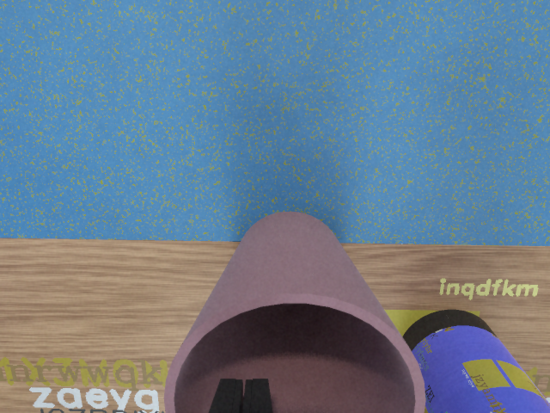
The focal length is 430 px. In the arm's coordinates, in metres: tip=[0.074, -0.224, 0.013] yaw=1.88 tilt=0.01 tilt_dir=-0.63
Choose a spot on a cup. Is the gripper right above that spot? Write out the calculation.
Cup: at (296, 336)
Where the gripper would land: (260, 258)
Error right in the picture ≈ 0.018 m
Error up in the picture ≈ -0.030 m
Picture right, in the arm's axes = (cos(yaw), sin(yaw)) = (cos(1.88), sin(1.88)) = (-0.304, 0.953)
Picture up, in the arm's axes = (-sin(yaw), cos(yaw)) = (-0.953, -0.304)
Move = error right · picture right + error up · picture up = 0.018 · (-0.304, 0.953) + (-0.030) · (-0.953, -0.304) = (0.023, 0.026) m
New position = tip + move = (0.074, -0.224) + (0.023, 0.026) = (0.097, -0.198) m
Length of the move = √(0.023² + 0.026²) = 0.035 m
Lined up (within 0.02 m)? 0.035 ≥ 0.02, so no
